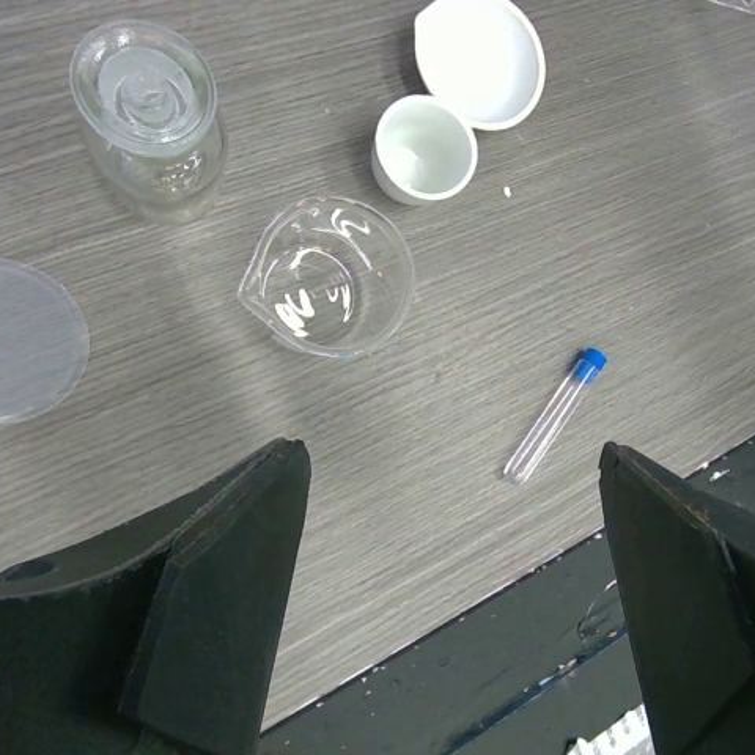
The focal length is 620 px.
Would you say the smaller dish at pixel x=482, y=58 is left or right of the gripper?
Right.
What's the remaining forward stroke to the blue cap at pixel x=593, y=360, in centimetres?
About 13.6 centimetres, forward only.
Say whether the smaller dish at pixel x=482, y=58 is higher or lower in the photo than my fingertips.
In the photo, the smaller dish at pixel x=482, y=58 appears higher than the fingertips.
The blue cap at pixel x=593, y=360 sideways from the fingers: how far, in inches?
2.8 inches right.
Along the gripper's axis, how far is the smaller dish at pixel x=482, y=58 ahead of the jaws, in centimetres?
23.0 centimetres or so.
